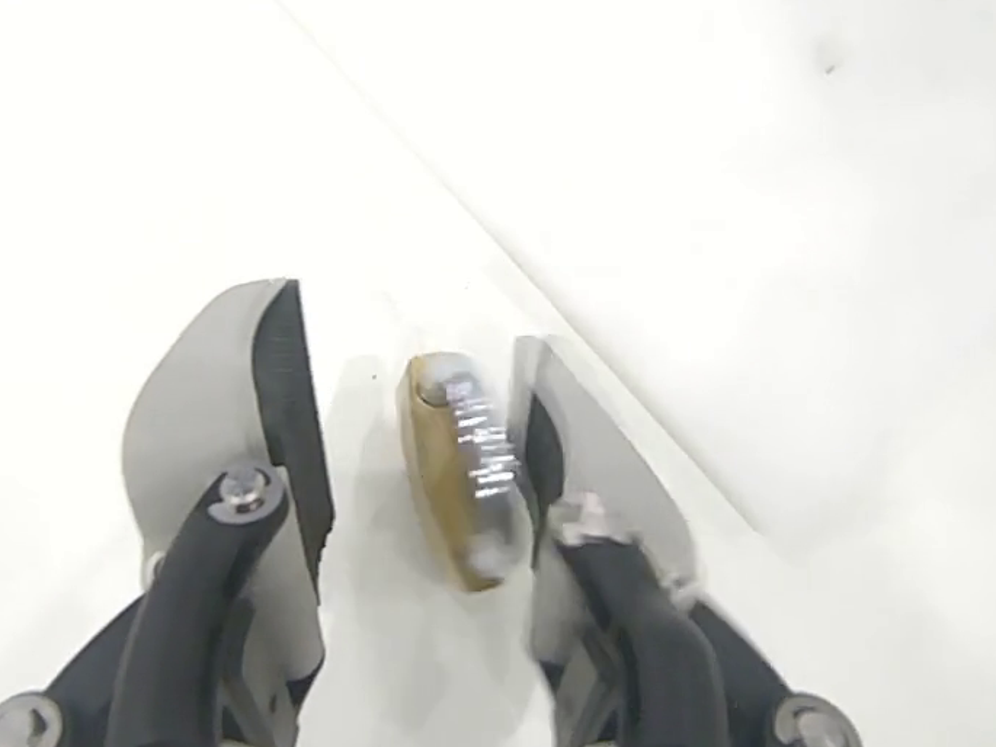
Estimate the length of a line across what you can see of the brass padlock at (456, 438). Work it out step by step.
Physical size ≈ 4.1 cm
Edge pixels: (437, 354), (490, 589)
Size in pixels = √((490 - 437)² + (589 - 354)²) = 241 px
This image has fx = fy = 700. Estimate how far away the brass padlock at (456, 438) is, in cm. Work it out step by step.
Depth = focal length · physical size / size in pixels = 700 · 4.1 / 241 = 11.9 cm
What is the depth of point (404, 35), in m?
0.175
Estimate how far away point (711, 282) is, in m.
0.165
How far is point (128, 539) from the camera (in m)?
0.159
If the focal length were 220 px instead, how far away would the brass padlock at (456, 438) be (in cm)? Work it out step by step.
Depth = focal length · physical size / size in pixels = 220 · 4.1 / 241 = 3.7 cm
